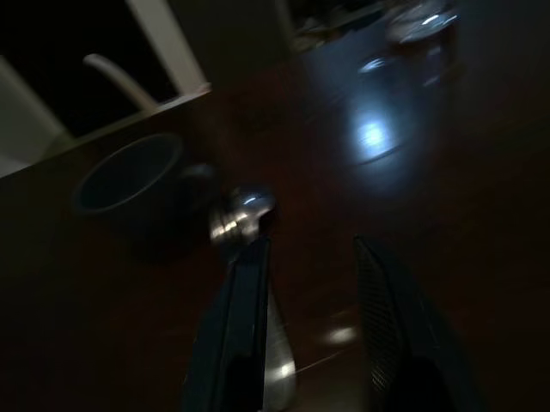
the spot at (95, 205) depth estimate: 27 cm
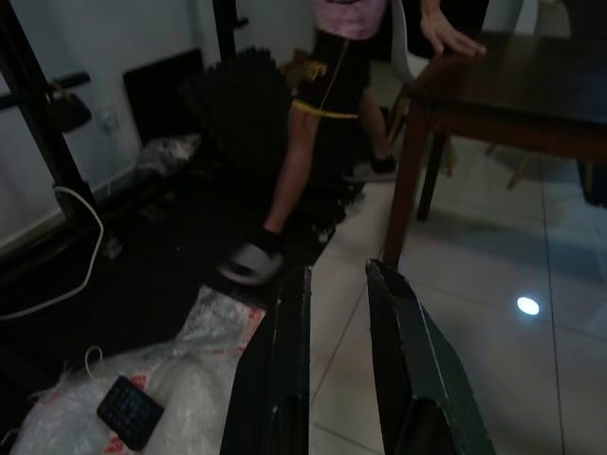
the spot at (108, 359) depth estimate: 82 cm
